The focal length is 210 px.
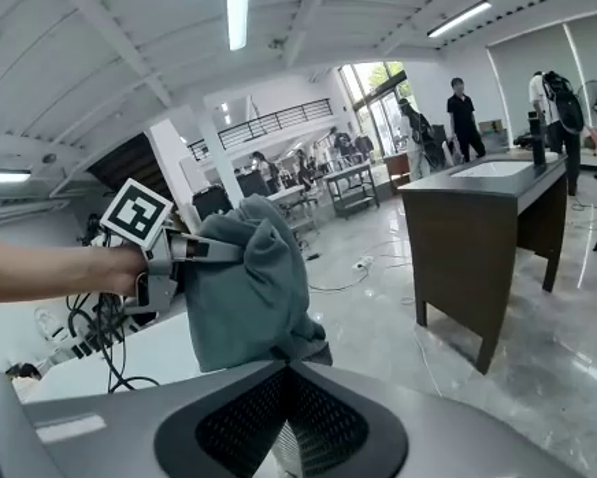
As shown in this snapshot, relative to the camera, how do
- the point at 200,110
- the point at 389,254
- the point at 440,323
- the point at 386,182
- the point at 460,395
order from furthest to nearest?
the point at 386,182, the point at 200,110, the point at 389,254, the point at 440,323, the point at 460,395

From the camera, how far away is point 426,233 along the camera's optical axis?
751 mm

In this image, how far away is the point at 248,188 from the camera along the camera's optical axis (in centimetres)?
334.2

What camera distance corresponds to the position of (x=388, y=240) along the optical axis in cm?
211.6

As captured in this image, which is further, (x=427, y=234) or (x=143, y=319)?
(x=143, y=319)

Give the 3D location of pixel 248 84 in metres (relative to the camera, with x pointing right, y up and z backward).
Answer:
(-0.741, 2.407, -2.812)

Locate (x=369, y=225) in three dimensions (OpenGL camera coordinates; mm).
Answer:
(950, 194, -2742)

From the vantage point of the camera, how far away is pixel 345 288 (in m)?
1.586

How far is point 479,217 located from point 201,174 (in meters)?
4.867

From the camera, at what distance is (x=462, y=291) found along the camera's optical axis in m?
0.649

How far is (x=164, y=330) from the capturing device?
2.616ft

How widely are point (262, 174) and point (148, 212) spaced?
11.434ft

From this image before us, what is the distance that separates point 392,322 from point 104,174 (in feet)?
16.094

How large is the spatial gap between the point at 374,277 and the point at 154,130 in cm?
384.1

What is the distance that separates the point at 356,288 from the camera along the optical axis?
1536mm

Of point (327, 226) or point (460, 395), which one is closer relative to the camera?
point (460, 395)

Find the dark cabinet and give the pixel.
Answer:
(486, 236)

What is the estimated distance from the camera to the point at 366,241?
7.497 feet
